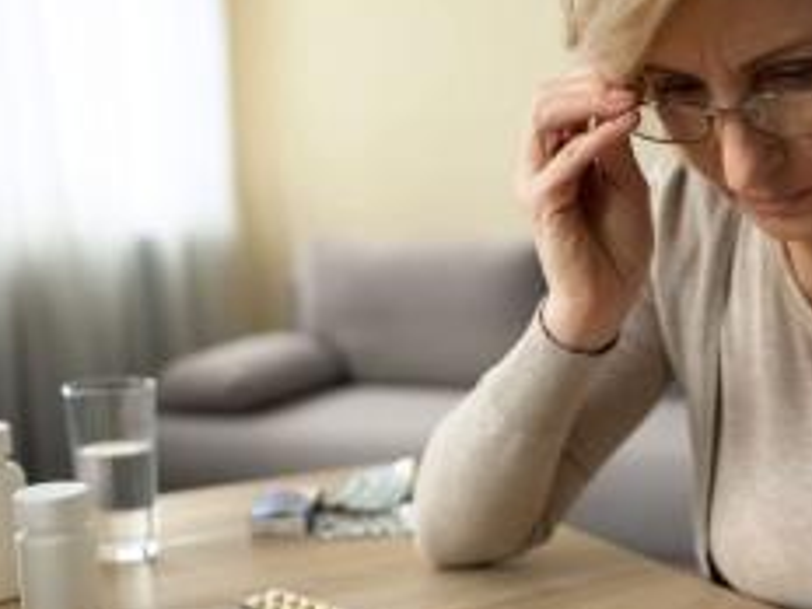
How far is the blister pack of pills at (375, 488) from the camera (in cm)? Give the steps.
Edge pixels: (323, 502), (415, 478)
Physical size ≈ 9.5 cm
Size in pixels = √((415 - 323)² + (502 - 478)²) = 95 px
Focal length ≈ 1250 px
Distance = focal length · physical size / size in pixels = 1250 · 9.5 / 95 = 125.0 cm
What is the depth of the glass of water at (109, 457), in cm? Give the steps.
Edge pixels: (108, 376), (114, 563)
Physical size ≈ 16.6 cm
Size in pixels = √((114 - 108)² + (563 - 376)²) = 187 px
Distance = focal length · physical size / size in pixels = 1250 · 16.6 / 187 = 111.0 cm
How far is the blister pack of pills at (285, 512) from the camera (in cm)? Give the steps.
Edge pixels: (249, 512), (318, 512)
Physical size ≈ 6.5 cm
Size in pixels = 318 - 249 = 69 px
Distance = focal length · physical size / size in pixels = 1250 · 6.5 / 69 = 117.8 cm
